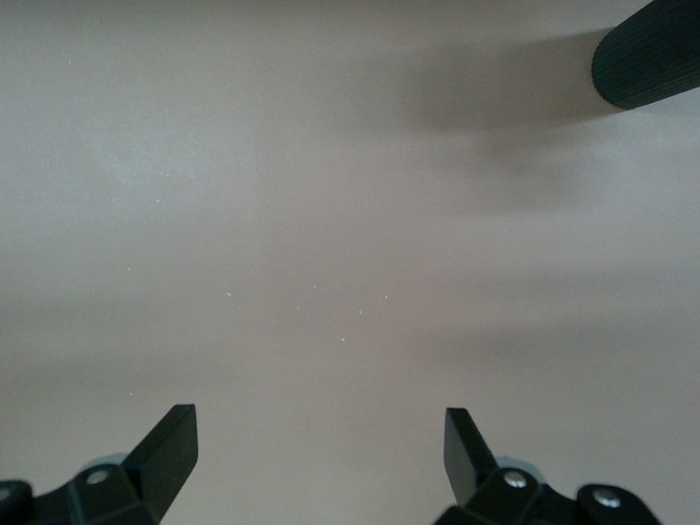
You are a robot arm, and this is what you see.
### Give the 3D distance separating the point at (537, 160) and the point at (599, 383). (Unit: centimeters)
30.0 cm

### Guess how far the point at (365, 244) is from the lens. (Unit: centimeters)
52.6 cm

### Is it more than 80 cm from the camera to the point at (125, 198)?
nope

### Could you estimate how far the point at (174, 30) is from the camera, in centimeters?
49.3 cm

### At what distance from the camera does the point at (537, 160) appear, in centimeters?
50.6 cm

